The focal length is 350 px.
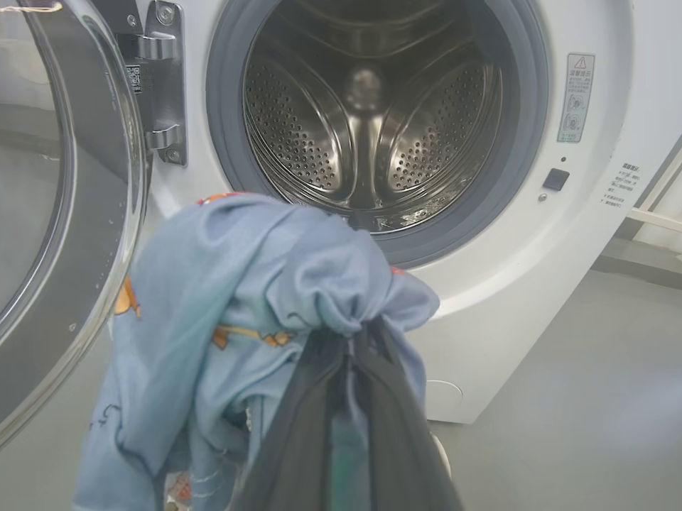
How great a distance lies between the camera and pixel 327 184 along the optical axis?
41.2cm

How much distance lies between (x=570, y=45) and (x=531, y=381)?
66.9 cm

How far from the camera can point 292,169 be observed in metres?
0.39

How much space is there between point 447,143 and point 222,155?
236 millimetres

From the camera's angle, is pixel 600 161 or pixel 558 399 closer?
pixel 600 161

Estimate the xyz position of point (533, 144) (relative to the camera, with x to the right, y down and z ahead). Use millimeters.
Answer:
(192, -111, 336)

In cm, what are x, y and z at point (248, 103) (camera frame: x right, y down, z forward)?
(-8.4, -13.7, 31.8)

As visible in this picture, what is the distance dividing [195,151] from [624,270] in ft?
5.22

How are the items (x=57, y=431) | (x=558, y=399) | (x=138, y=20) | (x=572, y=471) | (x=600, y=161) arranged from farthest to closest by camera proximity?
(x=558, y=399), (x=572, y=471), (x=57, y=431), (x=600, y=161), (x=138, y=20)

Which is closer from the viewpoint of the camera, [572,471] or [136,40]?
[136,40]

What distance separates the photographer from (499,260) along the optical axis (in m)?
0.42

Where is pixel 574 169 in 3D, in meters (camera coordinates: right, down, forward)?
(0.244, -0.090, 0.350)

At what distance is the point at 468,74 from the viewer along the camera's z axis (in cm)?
32.7

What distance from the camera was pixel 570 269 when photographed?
40.5cm

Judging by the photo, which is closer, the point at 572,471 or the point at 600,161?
the point at 600,161

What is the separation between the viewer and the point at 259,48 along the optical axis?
293 mm

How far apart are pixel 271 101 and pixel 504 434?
0.65 m

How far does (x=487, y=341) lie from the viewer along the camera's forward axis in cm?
47.7

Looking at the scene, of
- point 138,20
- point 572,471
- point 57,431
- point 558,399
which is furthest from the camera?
point 558,399

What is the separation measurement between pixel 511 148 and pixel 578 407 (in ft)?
2.07

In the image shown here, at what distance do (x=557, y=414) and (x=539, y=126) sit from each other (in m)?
0.60

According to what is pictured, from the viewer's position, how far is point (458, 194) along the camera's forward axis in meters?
0.40

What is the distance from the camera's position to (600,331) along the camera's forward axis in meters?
0.94
